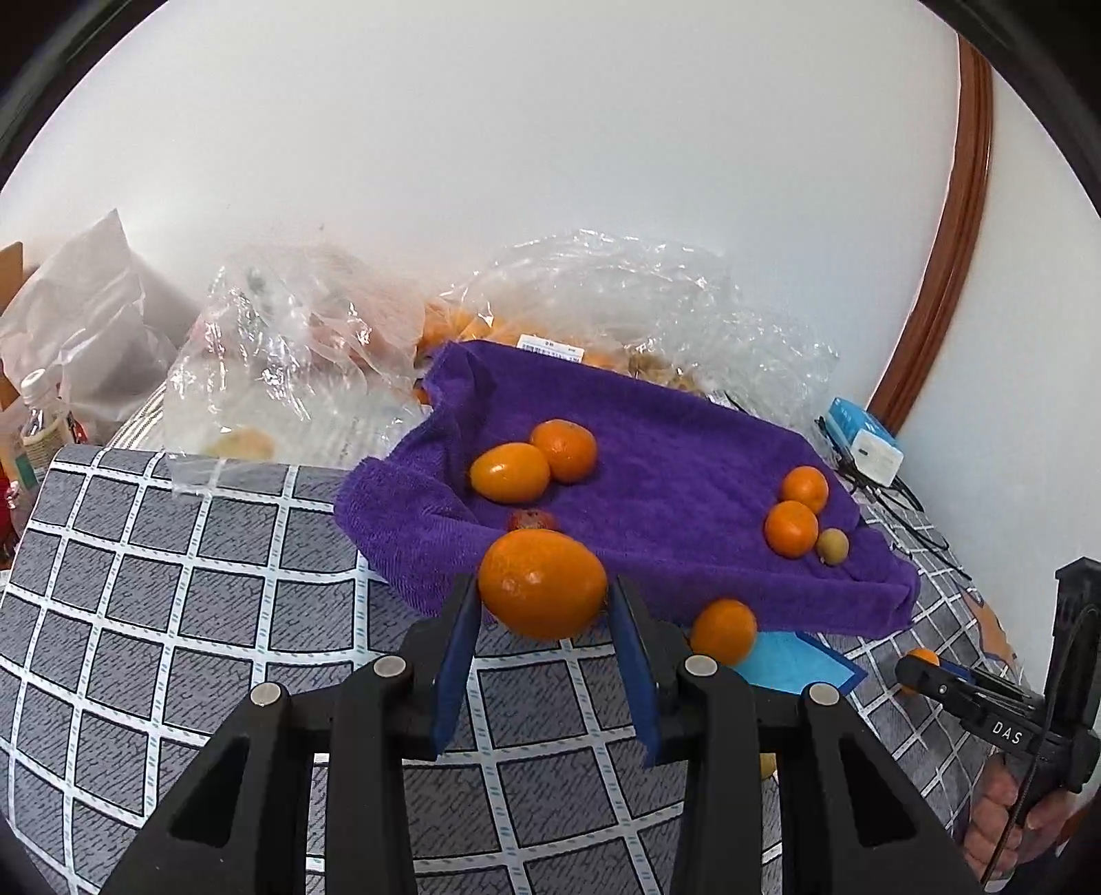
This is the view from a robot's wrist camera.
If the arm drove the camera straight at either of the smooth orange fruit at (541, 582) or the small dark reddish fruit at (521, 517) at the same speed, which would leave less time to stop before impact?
The smooth orange fruit
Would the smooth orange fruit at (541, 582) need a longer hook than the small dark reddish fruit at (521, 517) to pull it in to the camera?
No
